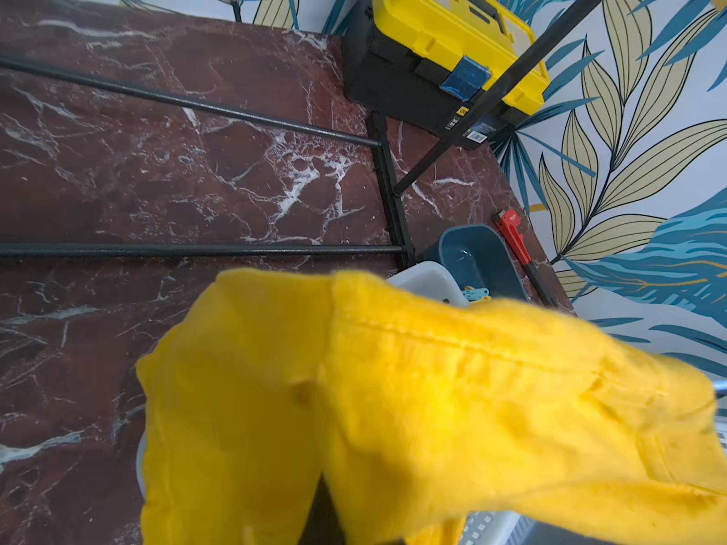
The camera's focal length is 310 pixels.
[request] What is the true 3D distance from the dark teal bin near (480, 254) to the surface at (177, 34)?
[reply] Close to 57.6cm.
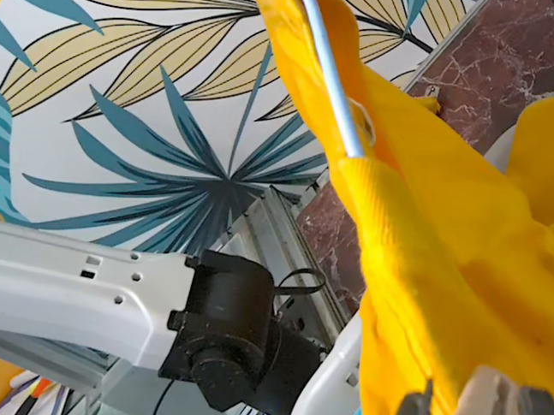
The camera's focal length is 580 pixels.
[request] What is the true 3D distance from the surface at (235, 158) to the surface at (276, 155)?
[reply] Close to 5.2cm.
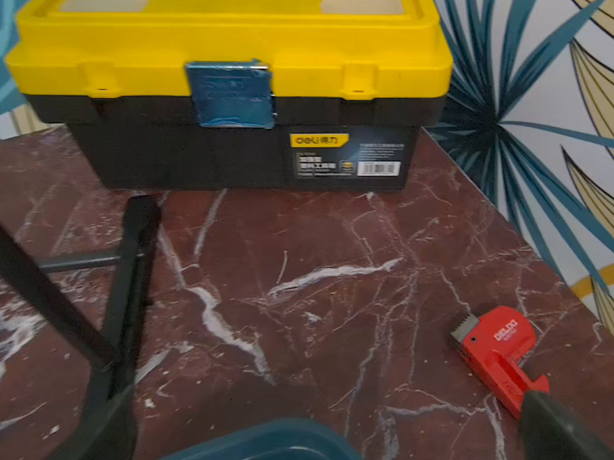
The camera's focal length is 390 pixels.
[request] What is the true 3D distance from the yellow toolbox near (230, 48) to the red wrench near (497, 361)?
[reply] Close to 30.7cm.
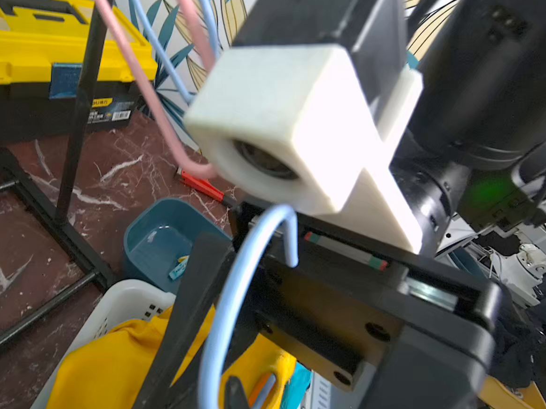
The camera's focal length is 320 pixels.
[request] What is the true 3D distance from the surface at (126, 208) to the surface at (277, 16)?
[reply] Close to 54.0cm.
